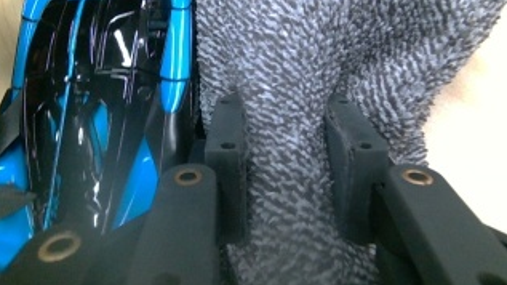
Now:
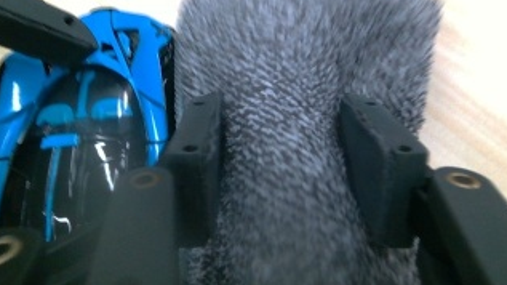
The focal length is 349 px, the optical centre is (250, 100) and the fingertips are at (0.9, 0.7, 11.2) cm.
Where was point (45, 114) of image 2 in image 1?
out of view
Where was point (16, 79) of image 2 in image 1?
out of view
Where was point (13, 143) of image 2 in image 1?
[42, 7]
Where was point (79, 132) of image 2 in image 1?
out of view
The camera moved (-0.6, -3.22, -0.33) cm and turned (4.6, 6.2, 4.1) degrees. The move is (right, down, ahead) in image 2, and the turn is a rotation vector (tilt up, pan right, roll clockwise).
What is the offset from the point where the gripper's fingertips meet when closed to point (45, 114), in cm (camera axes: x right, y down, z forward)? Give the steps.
In image 1: out of view, so can't triangulate
Depth ≈ 12.1 cm
Right of the camera = (x − centre x) × depth ÷ focal length = (45 − 250) × 12.1 ÷ 349 = -7.1 cm
Down from the camera = (y − centre y) × depth ÷ focal length = (114 − 100) × 12.1 ÷ 349 = 0.5 cm
From the fingertips = (right, down, depth) − fingertips = (-7.1, 0.5, 12.1) − (0.9, 0.7, 11.2) = (-8.0, -0.2, 0.9) cm
Between the fingers? no
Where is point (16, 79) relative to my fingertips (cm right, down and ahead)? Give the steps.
In image 1: out of view, so can't triangulate
Depth ≈ 12.5 cm
Right of the camera = (x − centre x) × depth ÷ focal length = (16 − 250) × 12.5 ÷ 349 = -8.4 cm
Down from the camera = (y − centre y) × depth ÷ focal length = (79 − 100) × 12.5 ÷ 349 = -0.8 cm
From the fingertips = (right, down, depth) − fingertips = (-8.4, -0.8, 12.5) − (0.9, 0.7, 11.2) = (-9.3, -1.5, 1.3) cm
Between the fingers? no
